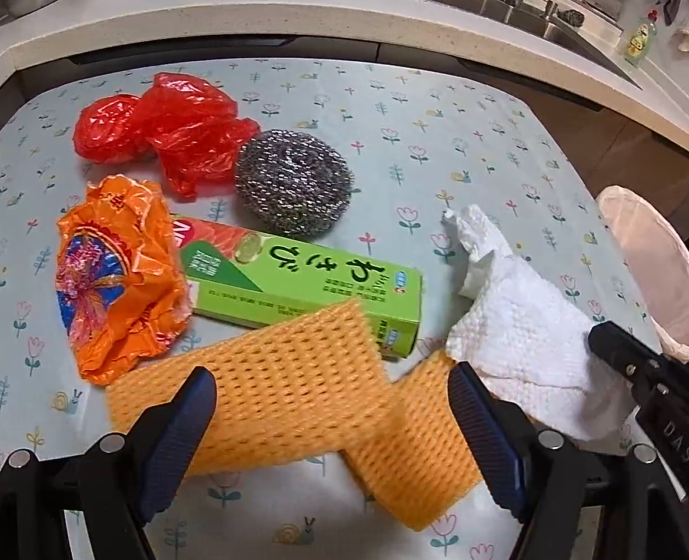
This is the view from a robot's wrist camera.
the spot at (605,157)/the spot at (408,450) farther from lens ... The spot at (605,157).
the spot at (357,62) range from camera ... 37.3 cm.
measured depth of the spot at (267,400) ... 14.4 cm.
